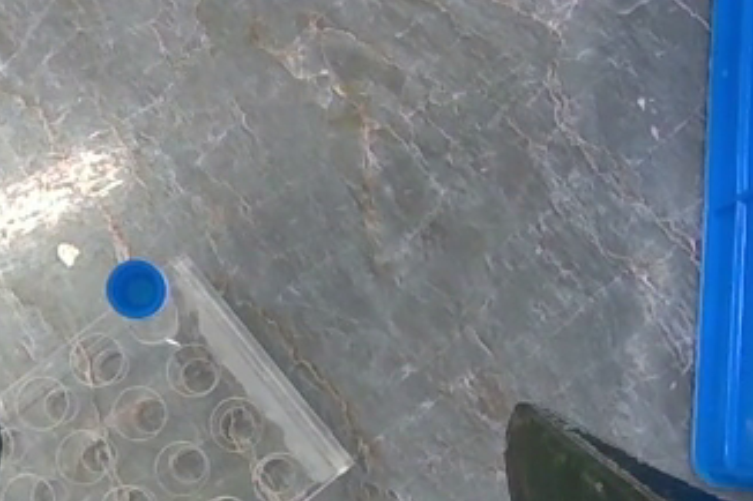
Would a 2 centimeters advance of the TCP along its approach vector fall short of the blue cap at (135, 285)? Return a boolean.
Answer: True
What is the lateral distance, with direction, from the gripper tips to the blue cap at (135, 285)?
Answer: Left by 2.6 centimeters.
